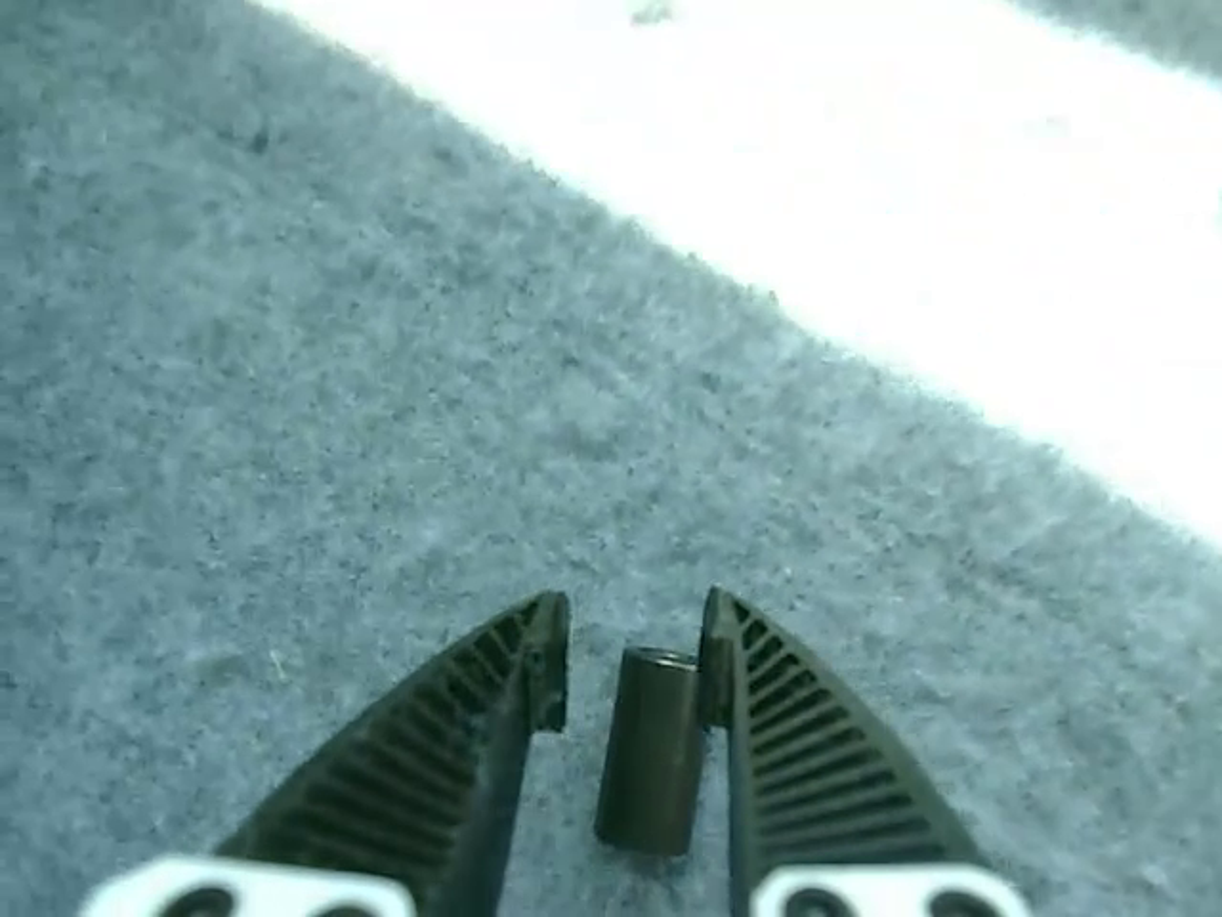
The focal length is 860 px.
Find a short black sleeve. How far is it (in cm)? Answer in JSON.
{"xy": [648, 744], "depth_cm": 15.2}
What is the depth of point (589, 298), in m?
0.178
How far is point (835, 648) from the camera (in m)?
0.161
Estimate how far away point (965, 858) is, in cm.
8.0
